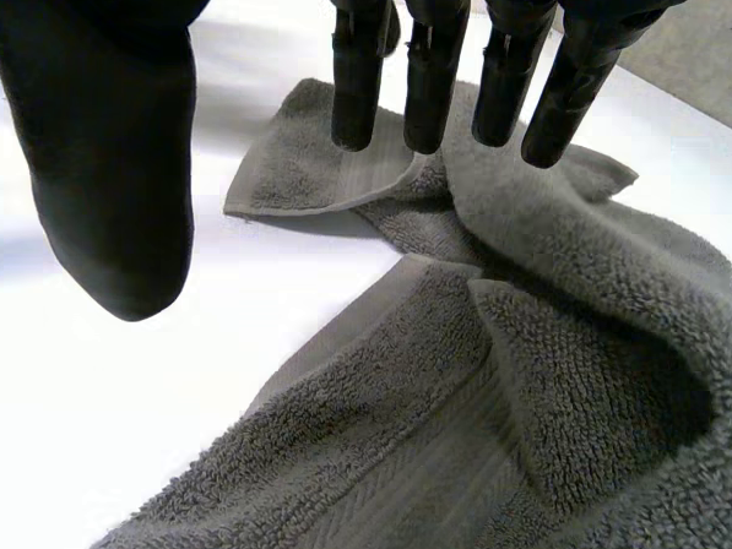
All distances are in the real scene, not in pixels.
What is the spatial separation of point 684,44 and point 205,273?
75.7 centimetres

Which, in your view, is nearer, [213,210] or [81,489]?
[81,489]

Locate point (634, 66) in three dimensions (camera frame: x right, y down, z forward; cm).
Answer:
(41.7, -32.3, 75.2)

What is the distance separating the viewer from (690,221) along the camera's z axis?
1.391 ft

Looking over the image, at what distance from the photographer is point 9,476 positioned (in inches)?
7.12

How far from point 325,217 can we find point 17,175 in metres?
0.196

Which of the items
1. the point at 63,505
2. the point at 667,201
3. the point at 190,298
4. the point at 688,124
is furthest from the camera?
the point at 688,124

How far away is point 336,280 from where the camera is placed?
0.922ft

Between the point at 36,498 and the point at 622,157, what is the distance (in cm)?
53.9

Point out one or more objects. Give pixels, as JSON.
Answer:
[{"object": "towel", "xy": [552, 348]}]

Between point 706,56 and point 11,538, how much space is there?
2.836 ft

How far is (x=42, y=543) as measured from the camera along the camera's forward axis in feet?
0.551

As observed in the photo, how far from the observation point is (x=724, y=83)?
0.649 m

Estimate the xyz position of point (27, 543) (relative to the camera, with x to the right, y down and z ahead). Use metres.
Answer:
(-0.120, 0.095, 0.167)

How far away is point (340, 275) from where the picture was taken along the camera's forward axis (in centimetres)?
28.5

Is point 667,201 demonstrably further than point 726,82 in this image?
No

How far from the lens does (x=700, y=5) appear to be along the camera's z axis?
662mm

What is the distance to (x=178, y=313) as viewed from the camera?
246mm
